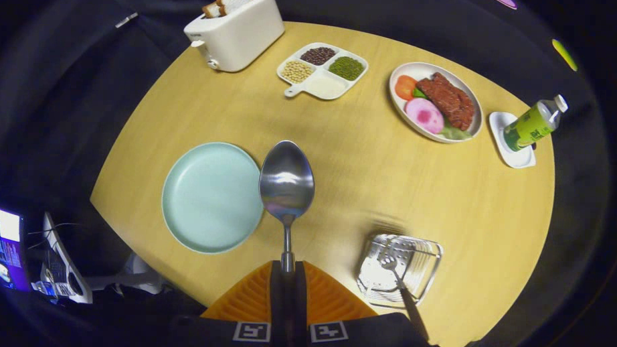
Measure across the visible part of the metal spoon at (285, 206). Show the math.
True span ~ 3.3 cm
Opposite edges: (263, 206), (309, 206)
Apparent span = 309 - 263 = 46 px
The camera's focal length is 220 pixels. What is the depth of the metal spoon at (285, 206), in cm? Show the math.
Depth = focal length * true span / apparent span = 220 * 3.3 / 46 = 15.8 cm
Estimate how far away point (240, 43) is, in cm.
38.2
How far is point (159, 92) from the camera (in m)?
0.52
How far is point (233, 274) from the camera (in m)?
0.32
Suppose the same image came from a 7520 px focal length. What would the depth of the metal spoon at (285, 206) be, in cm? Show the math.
Depth = focal length * true span / apparent span = 7520 * 3.3 / 46 = 539.5 cm
